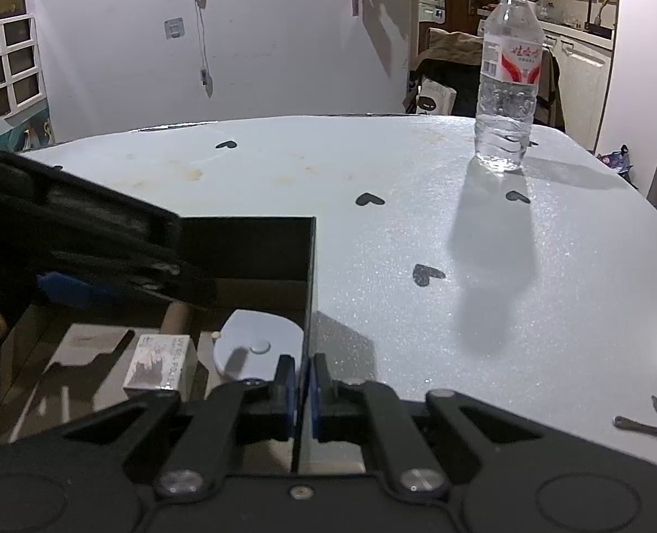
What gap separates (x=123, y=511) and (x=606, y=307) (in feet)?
1.051

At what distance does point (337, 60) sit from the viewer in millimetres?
1043

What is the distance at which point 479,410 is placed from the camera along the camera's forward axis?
0.078m

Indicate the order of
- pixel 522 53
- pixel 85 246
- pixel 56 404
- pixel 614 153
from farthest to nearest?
pixel 614 153
pixel 522 53
pixel 56 404
pixel 85 246

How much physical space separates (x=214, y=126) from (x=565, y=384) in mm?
541

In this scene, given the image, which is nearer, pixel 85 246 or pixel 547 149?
pixel 85 246

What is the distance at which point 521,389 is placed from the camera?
20.8cm

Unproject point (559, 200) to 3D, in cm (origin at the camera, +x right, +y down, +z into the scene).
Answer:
(24.9, -7.0, 38.6)

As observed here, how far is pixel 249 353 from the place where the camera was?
0.686ft

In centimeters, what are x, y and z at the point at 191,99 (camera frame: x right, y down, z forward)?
(-39.3, -48.7, 107.4)

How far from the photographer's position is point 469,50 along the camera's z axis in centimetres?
94.8

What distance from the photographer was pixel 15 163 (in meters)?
0.099

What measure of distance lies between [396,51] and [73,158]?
2.955 ft

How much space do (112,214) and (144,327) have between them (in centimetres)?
13.3

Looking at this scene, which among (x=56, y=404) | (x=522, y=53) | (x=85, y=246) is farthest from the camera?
(x=522, y=53)

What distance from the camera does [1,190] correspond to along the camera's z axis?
0.097 meters

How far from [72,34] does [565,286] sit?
4.340ft

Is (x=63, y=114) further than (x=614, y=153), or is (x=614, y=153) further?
(x=614, y=153)

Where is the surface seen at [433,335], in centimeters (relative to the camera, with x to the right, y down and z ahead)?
(6.5, 4.2, 24.3)

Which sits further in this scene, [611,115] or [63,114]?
[611,115]

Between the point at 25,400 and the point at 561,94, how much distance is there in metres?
2.375

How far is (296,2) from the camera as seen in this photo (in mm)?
934

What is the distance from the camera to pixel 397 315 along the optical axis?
258 mm
